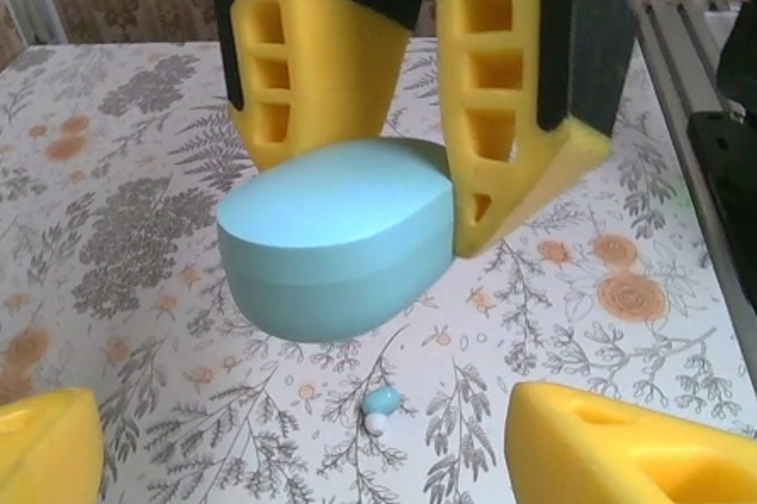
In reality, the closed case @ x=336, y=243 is five centimetres wide.
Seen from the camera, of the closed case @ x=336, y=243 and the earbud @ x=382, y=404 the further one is the earbud.
